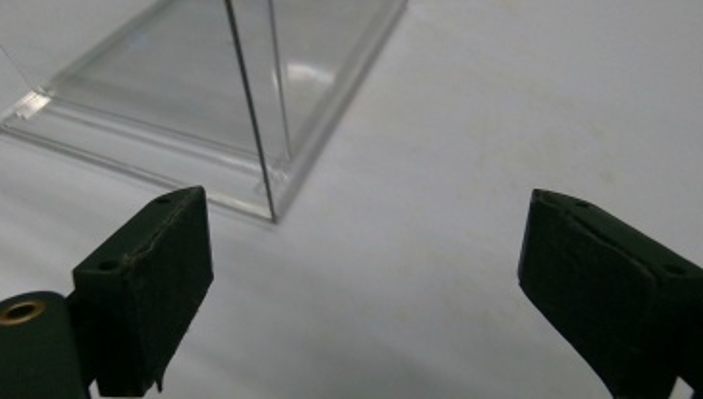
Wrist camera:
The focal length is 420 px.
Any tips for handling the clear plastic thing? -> Grip it gently by an edge, since clear plastic can scratch or crack if squeezed hard.
Not the pixel distance, the real one: how far is the point at 413,276 from the box at pixel 212,62? Report lengths in inches. -> 6.5 inches
Quick one: depth of the box at pixel 212,62? Report lengths in inches. -> 9.1 inches
How big is the depth gap between the point at 667,133 and the point at 303,230? Report lengths in inches. -> 1.6 inches
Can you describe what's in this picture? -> Two dark gripper jaws are open over a whitish surface, with a clear plastic box-like object at the upper left.
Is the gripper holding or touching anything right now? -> No, the jaws are open with nothing between them.
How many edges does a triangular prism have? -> A triangular prism has nine edges.
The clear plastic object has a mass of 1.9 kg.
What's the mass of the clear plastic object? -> 1.9 kg
